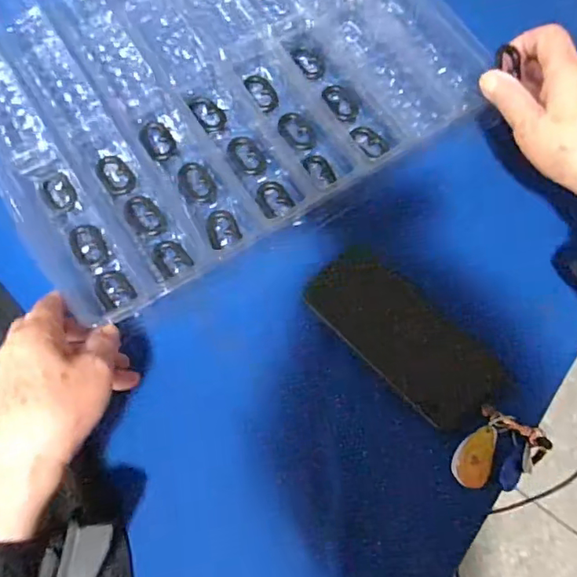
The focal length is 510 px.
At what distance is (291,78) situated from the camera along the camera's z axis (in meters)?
0.50

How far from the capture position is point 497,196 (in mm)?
462

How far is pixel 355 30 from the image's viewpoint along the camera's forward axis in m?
0.52

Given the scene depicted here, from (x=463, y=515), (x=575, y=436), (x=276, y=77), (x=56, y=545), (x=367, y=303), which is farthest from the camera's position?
(x=575, y=436)

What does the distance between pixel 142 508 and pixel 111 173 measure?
0.28 metres

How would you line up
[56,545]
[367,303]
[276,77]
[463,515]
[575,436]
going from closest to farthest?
[56,545], [463,515], [367,303], [276,77], [575,436]

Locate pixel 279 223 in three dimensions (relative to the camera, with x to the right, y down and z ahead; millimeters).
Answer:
(-6, -56, 453)

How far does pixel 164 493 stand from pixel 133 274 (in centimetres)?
17.8

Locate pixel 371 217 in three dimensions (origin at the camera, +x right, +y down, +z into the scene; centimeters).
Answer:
(7.5, -6.2, 45.6)

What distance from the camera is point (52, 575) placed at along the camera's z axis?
303 millimetres

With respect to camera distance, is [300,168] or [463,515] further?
[300,168]

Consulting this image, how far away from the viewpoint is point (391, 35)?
51.9cm

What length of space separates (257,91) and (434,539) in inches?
16.42

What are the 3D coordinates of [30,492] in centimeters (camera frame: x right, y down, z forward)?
(-14.2, 11.3, 28.5)

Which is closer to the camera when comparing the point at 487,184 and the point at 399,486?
the point at 399,486

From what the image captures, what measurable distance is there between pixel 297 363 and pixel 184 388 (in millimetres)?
94

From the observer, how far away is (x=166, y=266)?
1.446 ft

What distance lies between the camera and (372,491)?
0.39 m

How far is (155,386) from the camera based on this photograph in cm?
41.4

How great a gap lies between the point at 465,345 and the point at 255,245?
197 millimetres

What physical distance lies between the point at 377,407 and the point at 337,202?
18.2cm

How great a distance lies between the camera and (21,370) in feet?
1.03

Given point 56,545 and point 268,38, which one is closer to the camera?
point 56,545
